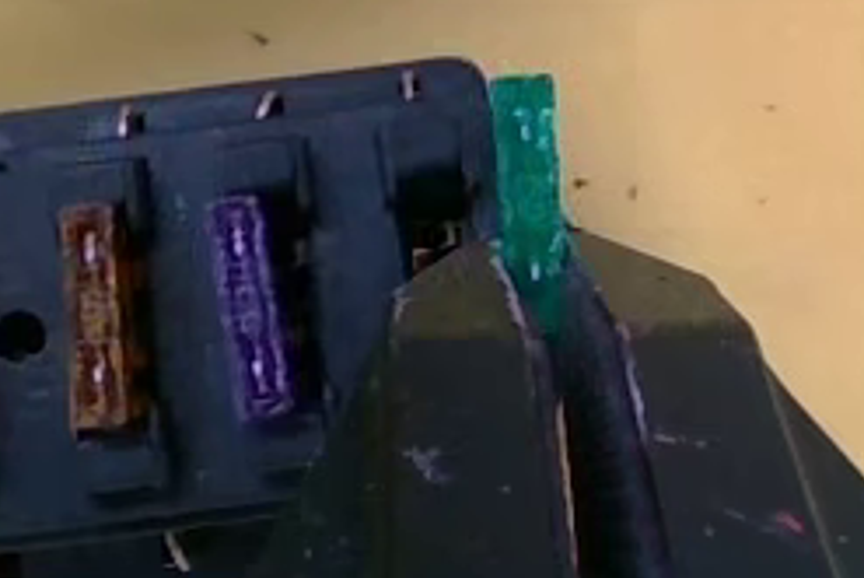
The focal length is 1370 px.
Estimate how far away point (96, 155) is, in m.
0.13
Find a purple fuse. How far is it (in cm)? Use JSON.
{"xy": [260, 338], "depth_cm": 12.2}
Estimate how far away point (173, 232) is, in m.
0.13
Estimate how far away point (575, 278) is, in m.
0.09
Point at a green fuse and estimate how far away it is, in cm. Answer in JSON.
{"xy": [533, 225], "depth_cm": 9.6}
